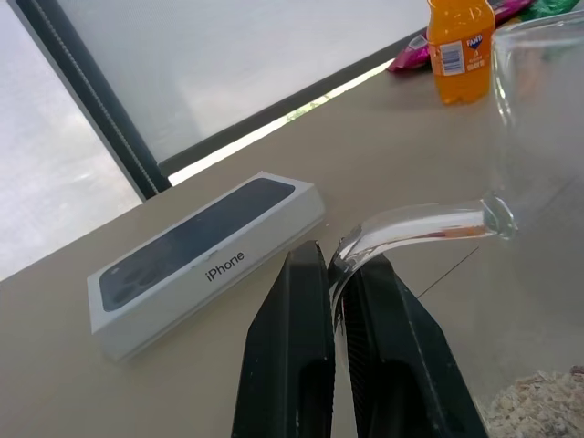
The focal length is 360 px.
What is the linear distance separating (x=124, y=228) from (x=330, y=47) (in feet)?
1.921

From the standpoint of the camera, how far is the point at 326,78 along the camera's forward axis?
80.0 cm

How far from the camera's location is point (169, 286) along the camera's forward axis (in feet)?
0.765

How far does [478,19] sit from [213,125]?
50.1 centimetres

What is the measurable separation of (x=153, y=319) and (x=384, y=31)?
0.843m

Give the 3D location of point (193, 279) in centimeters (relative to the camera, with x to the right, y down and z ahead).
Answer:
(-6.7, 4.0, 24.1)

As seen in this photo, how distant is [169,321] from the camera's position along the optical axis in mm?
238

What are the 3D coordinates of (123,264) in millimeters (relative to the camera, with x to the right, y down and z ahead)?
(-135, 36, 284)

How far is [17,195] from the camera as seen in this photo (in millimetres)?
585

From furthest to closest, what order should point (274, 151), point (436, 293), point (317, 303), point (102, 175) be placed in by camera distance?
point (102, 175) > point (274, 151) > point (436, 293) > point (317, 303)

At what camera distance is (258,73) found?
727mm

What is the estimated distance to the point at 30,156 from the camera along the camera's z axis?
22.78 inches

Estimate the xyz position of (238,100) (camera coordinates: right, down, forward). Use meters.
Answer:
(-0.111, -0.240, 0.727)

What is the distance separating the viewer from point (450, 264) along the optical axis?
0.660 feet

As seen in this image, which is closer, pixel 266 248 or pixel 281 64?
pixel 266 248

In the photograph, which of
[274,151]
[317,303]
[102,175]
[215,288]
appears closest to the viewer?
[317,303]

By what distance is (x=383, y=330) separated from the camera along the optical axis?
64mm

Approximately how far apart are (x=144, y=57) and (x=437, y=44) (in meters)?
0.472

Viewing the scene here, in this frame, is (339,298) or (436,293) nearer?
(339,298)

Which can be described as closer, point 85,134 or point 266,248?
point 266,248

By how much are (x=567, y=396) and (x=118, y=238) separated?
447mm

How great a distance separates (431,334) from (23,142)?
0.694 metres

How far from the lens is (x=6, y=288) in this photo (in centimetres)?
44.4
